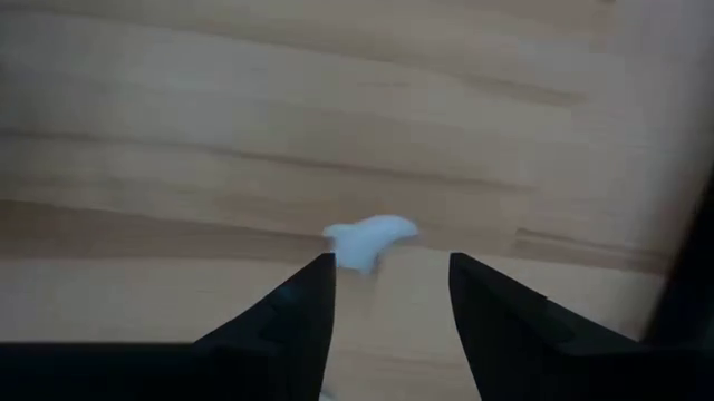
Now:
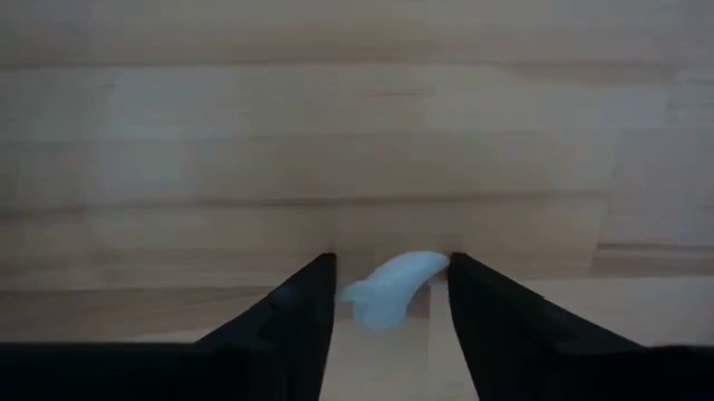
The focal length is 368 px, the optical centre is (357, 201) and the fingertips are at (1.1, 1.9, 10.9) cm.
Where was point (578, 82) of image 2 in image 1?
[515, 100]
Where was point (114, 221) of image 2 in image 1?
[125, 153]
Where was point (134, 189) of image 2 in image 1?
[149, 129]
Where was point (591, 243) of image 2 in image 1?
[513, 228]
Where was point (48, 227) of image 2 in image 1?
[61, 149]
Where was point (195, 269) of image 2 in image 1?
[192, 204]
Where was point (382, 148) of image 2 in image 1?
[364, 127]
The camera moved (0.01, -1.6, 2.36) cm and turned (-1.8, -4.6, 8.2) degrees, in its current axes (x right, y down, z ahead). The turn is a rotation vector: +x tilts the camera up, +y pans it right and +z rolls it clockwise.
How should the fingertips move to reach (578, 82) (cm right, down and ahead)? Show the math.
Match in image 1: (515, 100)
Lens distortion: small
With the camera's turn undone = (515, 100) rotated by (1.8, 4.6, -8.2) degrees = (535, 59)
Disparity in x = 535 − 578 = -43 px
Pixels from centre = 535 − 357 = 178 px
Depth = (focal length × move right − pixels from centre × move ahead) ÷ disparity = (368 × 0.01 − 178 × 2.36) ÷ (-43) = (3.68 − 420.08) ÷ (-43) = -416.4 ÷ (-43) = 9.7 cm
Right of the camera = (x − centre x) × depth ÷ focal length = (578 − 357) × 9.7 ÷ 368 = 5.8 cm
Down from the camera = (y − centre y) × depth ÷ focal length = (82 − 201) × 9.7 ÷ 368 = -3.1 cm
From the fingertips = (right, down, depth) − fingertips = (5.8, -3.1, 9.7) − (1.1, 1.9, 10.9) = (4.7, -5.0, -1.2) cm
Would the fingertips close on that exact spot? no
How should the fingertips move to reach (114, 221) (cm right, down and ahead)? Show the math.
Match in image 1: (125, 153)
Lens distortion: small
With the camera's turn undone = (125, 153) rotated by (1.8, 4.6, -8.2) degrees = (159, 174)
Disparity in y = 174 − 221 = -47 px
Pixels from centre = 174 − 201 = -27 px
Depth = (focal length × move down − pixels from centre × move ahead) ÷ disparity = (368 × (-1.6) − (-27) × 2.36) ÷ (-47) = (-588.8 − (-63.72)) ÷ (-47) = -525.08 ÷ (-47) = 11.2 cm
Right of the camera = (x − centre x) × depth ÷ focal length = (114 − 357) × 11.2 ÷ 368 = -7.4 cm
Down from the camera = (y − centre y) × depth ÷ focal length = (221 − 201) × 11.2 ÷ 368 = 0.6 cm
From the fingertips = (right, down, depth) − fingertips = (-7.4, 0.6, 11.2) − (1.1, 1.9, 10.9) = (-8.5, -1.3, 0.3) cm
Would the fingertips close on that exact spot? no
